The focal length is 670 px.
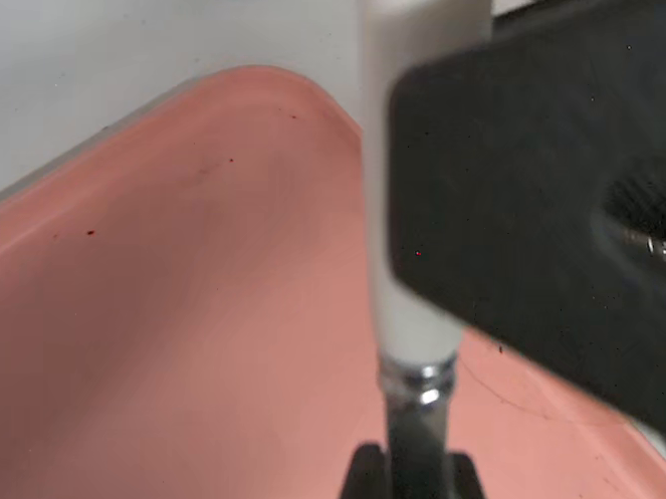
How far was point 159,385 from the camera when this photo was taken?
229 millimetres

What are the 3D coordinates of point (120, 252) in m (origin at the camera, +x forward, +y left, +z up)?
(0.241, 0.069, 0.002)

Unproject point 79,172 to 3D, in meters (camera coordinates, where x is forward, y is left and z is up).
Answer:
(0.243, 0.085, 0.027)

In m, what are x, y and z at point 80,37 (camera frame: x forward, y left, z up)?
(0.271, 0.098, 0.080)

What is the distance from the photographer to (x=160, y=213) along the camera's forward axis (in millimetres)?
248

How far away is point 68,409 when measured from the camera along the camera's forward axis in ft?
0.737

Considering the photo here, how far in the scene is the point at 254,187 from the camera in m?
0.255

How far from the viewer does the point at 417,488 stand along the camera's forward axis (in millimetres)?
83

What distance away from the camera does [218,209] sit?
251 millimetres

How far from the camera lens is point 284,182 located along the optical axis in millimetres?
257

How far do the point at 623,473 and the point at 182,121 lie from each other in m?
0.192

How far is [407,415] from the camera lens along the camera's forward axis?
0.077 metres

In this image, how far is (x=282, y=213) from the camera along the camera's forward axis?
9.95 inches

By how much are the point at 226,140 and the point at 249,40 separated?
0.047 m
